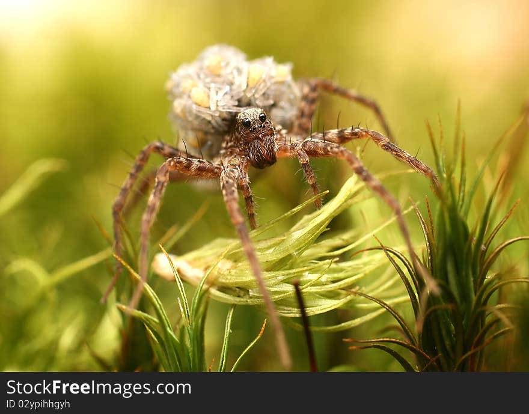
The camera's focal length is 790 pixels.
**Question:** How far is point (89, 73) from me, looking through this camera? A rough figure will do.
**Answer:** 6 centimeters

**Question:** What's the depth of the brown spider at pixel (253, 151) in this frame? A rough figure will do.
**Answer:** 5 centimeters

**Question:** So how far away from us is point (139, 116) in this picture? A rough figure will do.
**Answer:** 6 centimeters

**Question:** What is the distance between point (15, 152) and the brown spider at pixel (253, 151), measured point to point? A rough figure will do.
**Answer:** 2 centimeters

